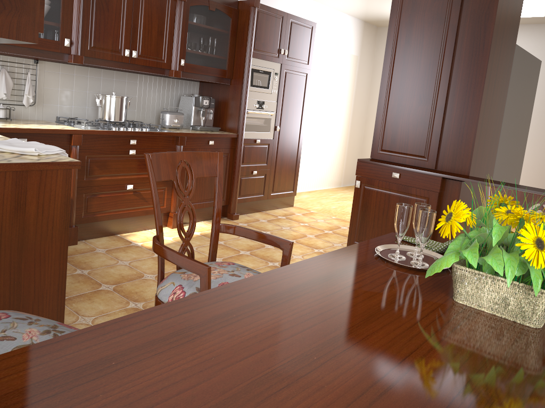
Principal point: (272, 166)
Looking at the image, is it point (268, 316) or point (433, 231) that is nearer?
point (268, 316)

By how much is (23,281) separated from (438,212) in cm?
245

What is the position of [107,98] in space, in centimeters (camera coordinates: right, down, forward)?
(-126, -52, 359)

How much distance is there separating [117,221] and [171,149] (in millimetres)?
710

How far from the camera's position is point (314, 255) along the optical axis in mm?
3651

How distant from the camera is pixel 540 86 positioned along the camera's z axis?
5.78m

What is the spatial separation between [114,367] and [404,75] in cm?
310

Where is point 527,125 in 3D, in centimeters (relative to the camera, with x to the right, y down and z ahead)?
(224, -36, 413)

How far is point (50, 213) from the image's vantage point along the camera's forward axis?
6.15 ft

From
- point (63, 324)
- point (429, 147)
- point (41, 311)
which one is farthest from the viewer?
point (429, 147)

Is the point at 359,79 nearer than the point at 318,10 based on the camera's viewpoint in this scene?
No

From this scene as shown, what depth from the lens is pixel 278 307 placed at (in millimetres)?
885

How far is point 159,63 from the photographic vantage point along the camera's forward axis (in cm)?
376

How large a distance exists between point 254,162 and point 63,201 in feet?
9.26

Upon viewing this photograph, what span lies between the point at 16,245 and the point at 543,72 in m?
6.02

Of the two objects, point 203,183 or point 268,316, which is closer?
point 268,316

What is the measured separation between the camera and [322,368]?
0.69 m

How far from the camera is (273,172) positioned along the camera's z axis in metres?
4.90

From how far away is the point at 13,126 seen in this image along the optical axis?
2947 millimetres

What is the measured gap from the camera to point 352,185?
24.2 ft

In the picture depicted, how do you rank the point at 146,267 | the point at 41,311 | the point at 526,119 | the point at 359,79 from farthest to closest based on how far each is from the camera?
the point at 359,79 > the point at 526,119 > the point at 146,267 > the point at 41,311

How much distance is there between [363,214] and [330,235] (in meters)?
0.91

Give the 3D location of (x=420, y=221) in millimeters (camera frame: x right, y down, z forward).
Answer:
(380, 141, 1211)
